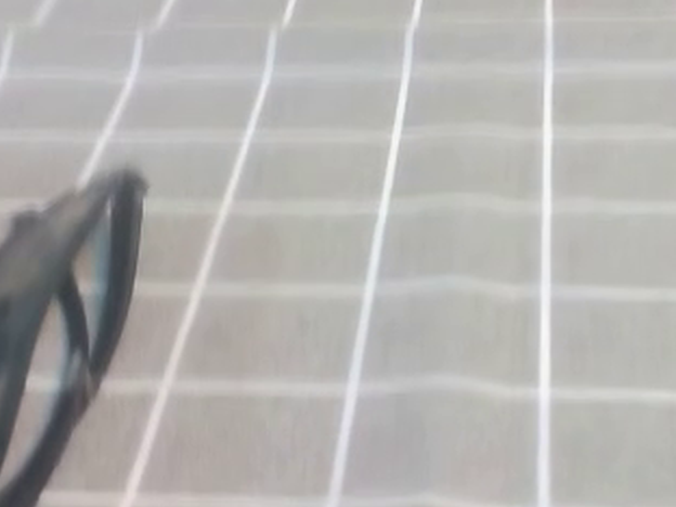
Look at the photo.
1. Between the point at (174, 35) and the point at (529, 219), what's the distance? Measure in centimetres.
17.2 cm
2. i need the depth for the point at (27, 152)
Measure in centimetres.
42.9 cm
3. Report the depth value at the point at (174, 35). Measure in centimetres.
48.7 cm
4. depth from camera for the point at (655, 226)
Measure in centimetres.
37.7 cm
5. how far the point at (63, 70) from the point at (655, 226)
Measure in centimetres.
22.0 cm
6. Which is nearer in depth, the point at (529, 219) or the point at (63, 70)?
the point at (529, 219)
